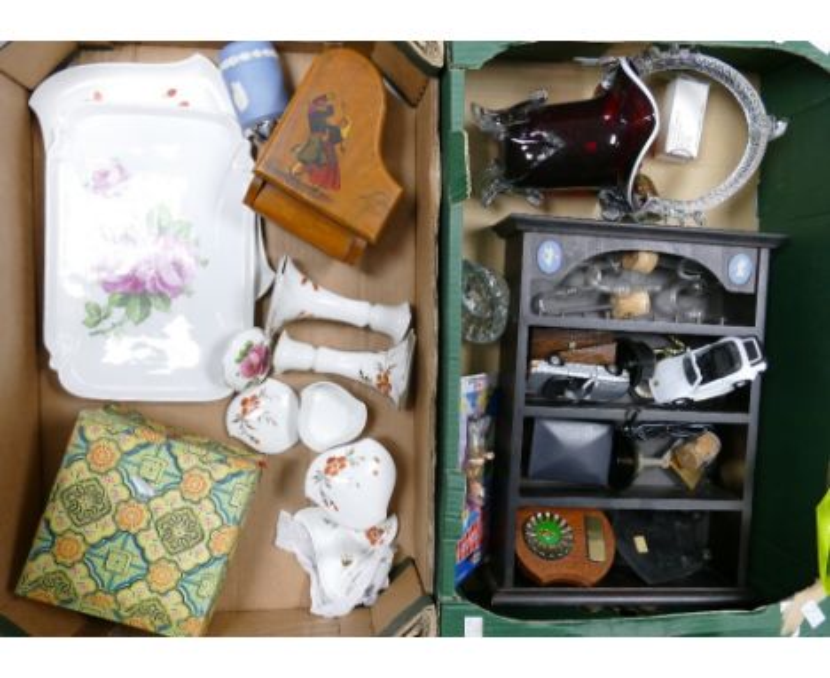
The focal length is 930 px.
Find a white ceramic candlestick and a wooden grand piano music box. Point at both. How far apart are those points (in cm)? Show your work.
White ceramic candlestick: at (328, 306), depth ≈ 94.9 cm
Wooden grand piano music box: at (328, 160), depth ≈ 88.0 cm
Gap across the image ≈ 13.5 cm
Depth gap = 94.9 - 88.0 = 6.9 cm
Total distance = √(gap across the image² + depth gap²) = √(13.5² + 6.9²) = 15.2 cm
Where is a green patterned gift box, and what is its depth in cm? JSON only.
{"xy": [140, 524], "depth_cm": 87.0}
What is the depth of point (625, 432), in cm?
93.0
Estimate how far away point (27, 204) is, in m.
0.932
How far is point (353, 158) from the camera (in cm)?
88.7
